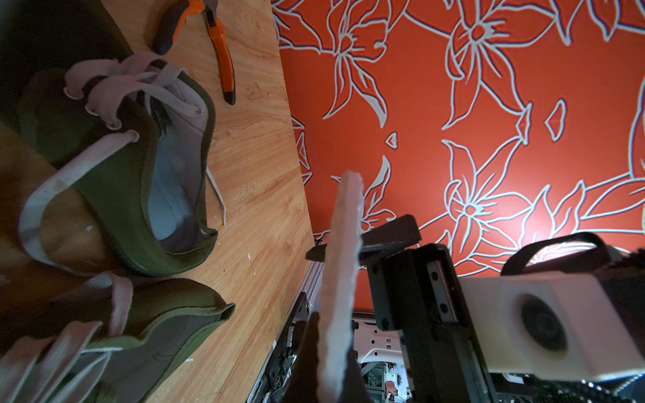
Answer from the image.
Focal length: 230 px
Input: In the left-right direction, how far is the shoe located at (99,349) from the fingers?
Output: 11.3 cm to the left
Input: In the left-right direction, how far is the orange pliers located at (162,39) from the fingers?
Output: 17.7 cm to the left
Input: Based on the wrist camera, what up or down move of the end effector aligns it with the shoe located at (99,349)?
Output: 2.7 cm down
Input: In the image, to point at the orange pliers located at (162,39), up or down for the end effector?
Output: Up
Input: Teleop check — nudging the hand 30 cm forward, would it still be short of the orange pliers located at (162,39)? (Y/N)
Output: N
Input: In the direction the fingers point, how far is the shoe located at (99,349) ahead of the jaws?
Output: ~0.6 cm
